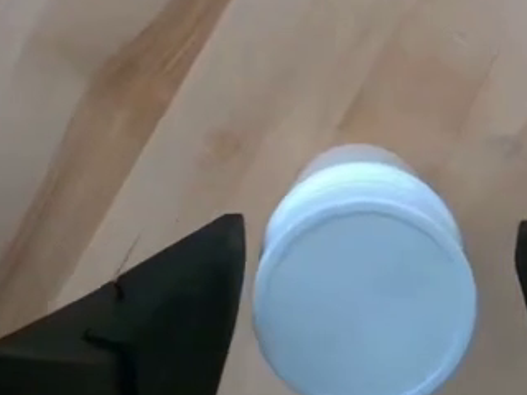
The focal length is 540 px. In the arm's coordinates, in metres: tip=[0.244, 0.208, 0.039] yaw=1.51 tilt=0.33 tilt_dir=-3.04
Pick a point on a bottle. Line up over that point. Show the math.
Bottle: pixel (368, 297)
Spot straight below the gripper: (390, 247)
Error right in the picture ~ -0.004 m
Error up in the picture ~ -0.003 m
Picture right, in the arm's axes = (cos(yaw), sin(yaw)) = (cos(1.51), sin(1.51)) = (0.061, 0.998)
Picture up, in the arm's axes = (-sin(yaw), cos(yaw)) = (-0.998, 0.061)
Move = error right * picture right + error up * picture up = -0.004 * (0.061, 0.998) + (-0.003) * (-0.998, 0.061) = (0.003, -0.004) m
Goal = tip + move = (0.244, 0.208) + (0.003, -0.004) = (0.247, 0.204) m
Distance to move = sqrt(0.003**2 + (-0.004)**2) = 0.005 m
Lined up before moving (within 0.02 m)? 0.005 < 0.02, so yes
